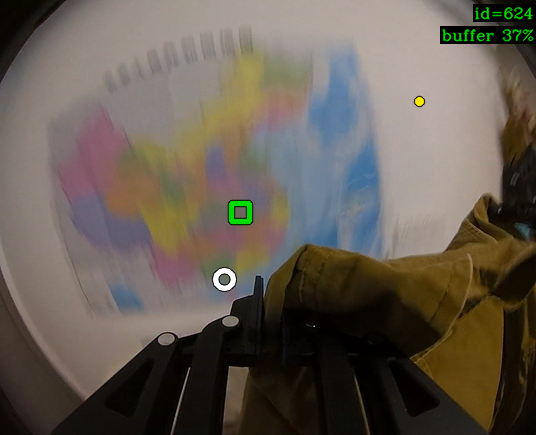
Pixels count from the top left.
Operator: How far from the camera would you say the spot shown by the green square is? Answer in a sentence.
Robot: Along the camera's viewing axis, the spot shown by the green square is 441 mm out.
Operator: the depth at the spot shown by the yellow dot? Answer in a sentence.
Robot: Relative to the camera, the spot shown by the yellow dot sits at a depth of 408 mm.
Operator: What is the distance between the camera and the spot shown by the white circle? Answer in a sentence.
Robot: The estimated depth of the spot shown by the white circle from the camera is 467 mm.
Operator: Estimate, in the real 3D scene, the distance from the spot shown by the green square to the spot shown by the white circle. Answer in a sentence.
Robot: The straight-line distance between the spot shown by the green square and the spot shown by the white circle is 165 mm.
